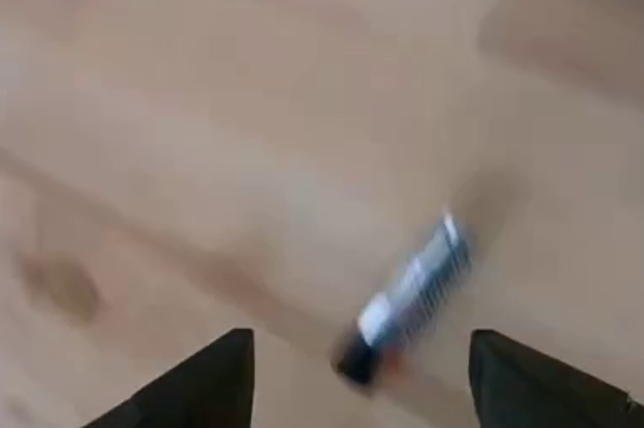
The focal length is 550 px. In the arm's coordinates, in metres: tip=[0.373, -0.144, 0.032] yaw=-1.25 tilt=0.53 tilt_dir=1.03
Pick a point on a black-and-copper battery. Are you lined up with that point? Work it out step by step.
Black-and-copper battery: pixel (397, 315)
Spot straight below the gripper: (410, 339)
Error right in the image ≈ -0.003 m
Error up in the image ≈ 0.006 m
Image right, in the arm's axes = (cos(yaw), sin(yaw)) = (cos(-1.25), sin(-1.25)) = (0.315, -0.949)
Image up, in the arm's axes = (-sin(yaw), cos(yaw)) = (0.949, 0.315)
Move = error right × image right + error up × image up = -0.003 × (0.315, -0.949) + 0.006 × (0.949, 0.315) = (0.005, 0.005) m
Goal = tip + move = (0.373, -0.144) + (0.005, 0.005) = (0.378, -0.139) m
Length of the move = √(0.005² + 0.005²) = 0.007 m
Lined up (within 0.02 m)? 0.007 < 0.02, so yes
